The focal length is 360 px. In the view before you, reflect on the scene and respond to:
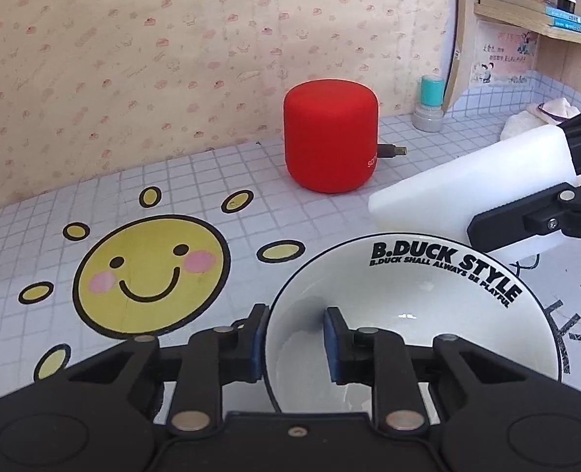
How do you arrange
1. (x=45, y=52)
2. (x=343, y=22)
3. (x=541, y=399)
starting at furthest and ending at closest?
(x=343, y=22) → (x=45, y=52) → (x=541, y=399)

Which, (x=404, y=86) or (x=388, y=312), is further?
(x=404, y=86)

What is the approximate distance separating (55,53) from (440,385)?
36.1 centimetres

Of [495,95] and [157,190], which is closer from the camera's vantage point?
[157,190]

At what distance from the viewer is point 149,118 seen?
1.075 feet

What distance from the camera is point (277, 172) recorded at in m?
0.332

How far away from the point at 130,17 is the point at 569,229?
1.146ft

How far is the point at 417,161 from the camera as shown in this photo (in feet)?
1.116

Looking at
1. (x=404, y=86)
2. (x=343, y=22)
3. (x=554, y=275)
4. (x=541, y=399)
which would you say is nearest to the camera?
(x=541, y=399)

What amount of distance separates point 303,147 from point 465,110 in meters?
0.287

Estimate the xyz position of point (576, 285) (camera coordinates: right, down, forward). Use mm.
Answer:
(213, 38, 207)

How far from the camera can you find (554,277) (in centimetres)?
21.6

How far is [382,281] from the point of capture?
155 millimetres

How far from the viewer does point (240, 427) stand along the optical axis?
0.059 m

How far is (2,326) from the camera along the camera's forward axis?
19.6cm

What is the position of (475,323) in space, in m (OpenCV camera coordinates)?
(0.083, 0.040, 0.145)

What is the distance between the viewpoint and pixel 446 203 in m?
0.150

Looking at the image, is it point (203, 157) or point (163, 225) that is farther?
point (203, 157)

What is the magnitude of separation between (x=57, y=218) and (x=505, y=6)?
51.0 cm

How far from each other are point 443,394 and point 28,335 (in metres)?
0.247

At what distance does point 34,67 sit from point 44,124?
6.0 centimetres

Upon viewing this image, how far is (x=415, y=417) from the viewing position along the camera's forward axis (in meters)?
0.060

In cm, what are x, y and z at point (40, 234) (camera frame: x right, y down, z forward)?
(-22.8, -0.1, 27.4)
